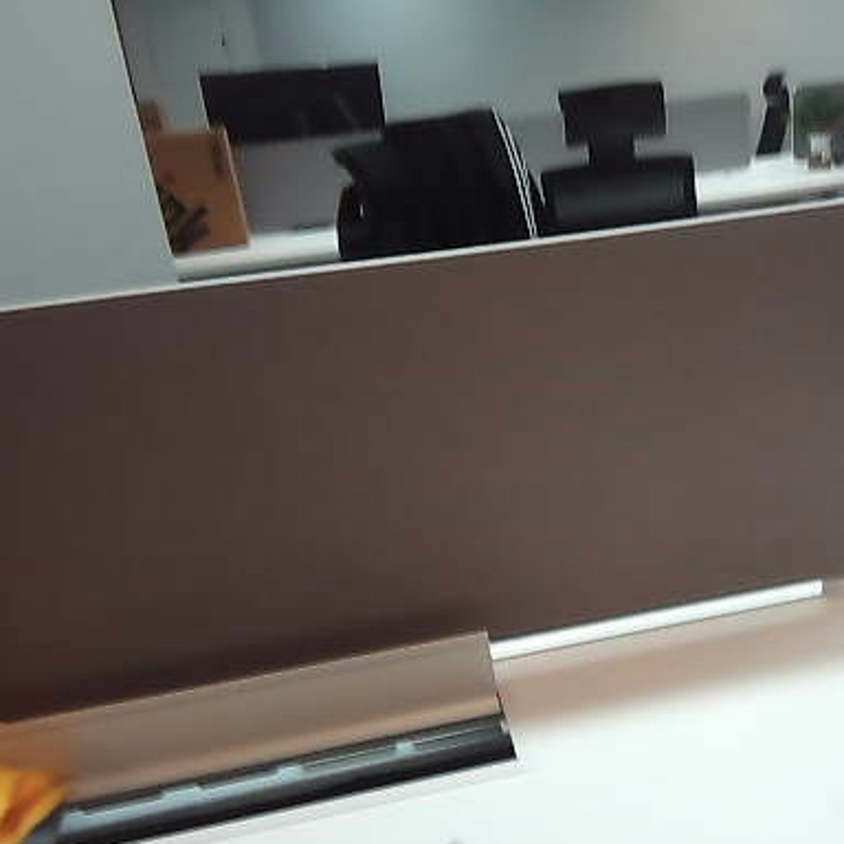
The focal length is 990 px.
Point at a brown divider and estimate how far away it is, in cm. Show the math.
Location: (394, 451)
Edge pixels: (378, 263), (428, 636)
Size in pixels = sqrt((428 - 378)**2 + (636 - 263)**2) = 376 px
Real size ~ 29.6 cm
Depth = focal length * real size / size in pixels = 990 * 29.6 / 376 = 77.9 cm
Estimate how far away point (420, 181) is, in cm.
180.7
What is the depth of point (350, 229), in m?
1.794
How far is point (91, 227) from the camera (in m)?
2.121
